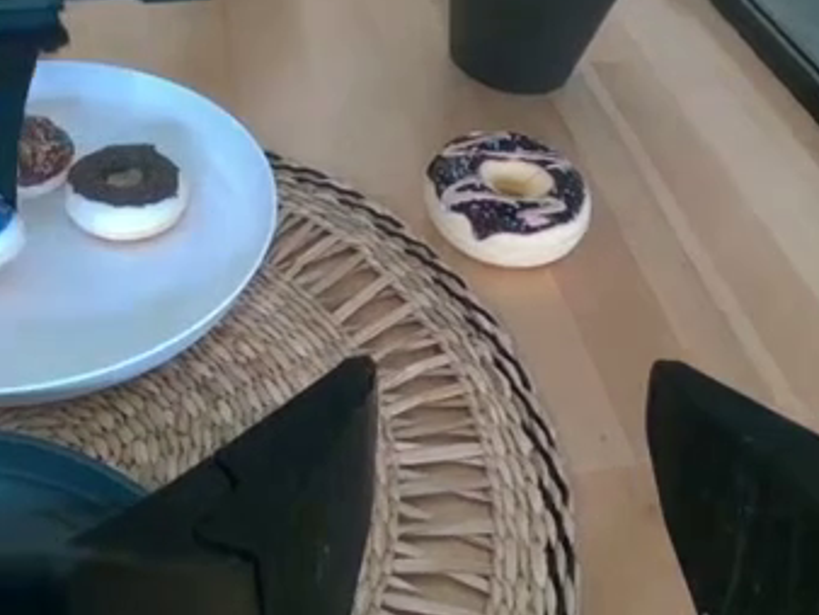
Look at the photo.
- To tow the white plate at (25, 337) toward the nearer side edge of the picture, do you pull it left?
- yes
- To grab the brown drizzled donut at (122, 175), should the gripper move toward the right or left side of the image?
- left
